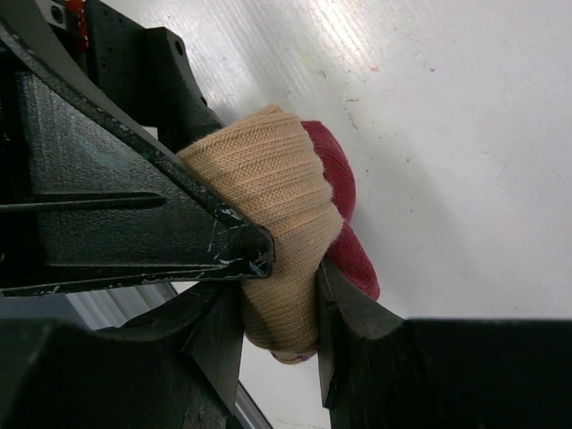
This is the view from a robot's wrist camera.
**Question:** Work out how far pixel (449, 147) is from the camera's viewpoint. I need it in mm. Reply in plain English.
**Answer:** It's 265 mm away.

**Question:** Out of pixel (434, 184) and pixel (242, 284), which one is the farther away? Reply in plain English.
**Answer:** Farther: pixel (434, 184)

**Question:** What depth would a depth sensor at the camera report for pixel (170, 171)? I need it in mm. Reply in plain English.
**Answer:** Roughly 96 mm.

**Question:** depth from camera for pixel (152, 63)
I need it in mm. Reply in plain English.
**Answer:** I'd say 182 mm.

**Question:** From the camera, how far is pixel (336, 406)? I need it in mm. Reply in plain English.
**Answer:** Estimated at 88 mm.

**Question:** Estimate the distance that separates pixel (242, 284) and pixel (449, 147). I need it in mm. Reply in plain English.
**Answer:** Roughly 214 mm in a straight line.

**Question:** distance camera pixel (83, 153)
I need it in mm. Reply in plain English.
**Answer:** About 96 mm from the camera.

